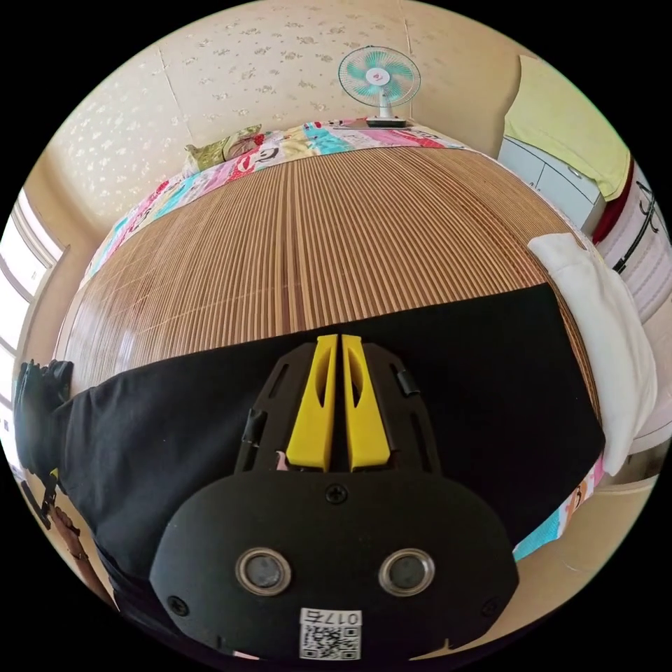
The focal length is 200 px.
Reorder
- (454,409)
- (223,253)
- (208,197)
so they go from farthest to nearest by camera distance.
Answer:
(208,197) > (223,253) > (454,409)

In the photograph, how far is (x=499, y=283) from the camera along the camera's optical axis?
189 mm

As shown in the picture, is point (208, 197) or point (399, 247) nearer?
point (399, 247)

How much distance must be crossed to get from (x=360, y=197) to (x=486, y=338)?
307 millimetres

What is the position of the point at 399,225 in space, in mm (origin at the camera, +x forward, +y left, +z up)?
(249, -92, 171)

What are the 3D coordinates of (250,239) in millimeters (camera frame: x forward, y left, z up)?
(282, 142, 171)

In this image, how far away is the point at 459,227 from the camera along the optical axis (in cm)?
23.6

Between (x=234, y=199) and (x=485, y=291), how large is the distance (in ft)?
1.805

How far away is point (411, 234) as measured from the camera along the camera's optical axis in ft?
0.786

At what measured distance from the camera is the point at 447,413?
143mm

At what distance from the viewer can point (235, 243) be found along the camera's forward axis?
0.927 ft

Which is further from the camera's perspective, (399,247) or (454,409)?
(399,247)

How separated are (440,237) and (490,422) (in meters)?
0.239

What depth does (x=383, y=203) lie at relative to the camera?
0.277 metres

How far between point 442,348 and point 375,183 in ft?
1.169

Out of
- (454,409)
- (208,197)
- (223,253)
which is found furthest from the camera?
(208,197)

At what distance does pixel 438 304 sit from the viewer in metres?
0.190

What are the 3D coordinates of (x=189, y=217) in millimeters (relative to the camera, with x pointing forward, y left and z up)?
(390, 413, 352)

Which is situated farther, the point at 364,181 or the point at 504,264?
the point at 364,181

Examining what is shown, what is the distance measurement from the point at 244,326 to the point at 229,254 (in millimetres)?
153

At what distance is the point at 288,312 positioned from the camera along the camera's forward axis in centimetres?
21.3

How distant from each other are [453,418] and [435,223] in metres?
0.271

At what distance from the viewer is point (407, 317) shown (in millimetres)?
187
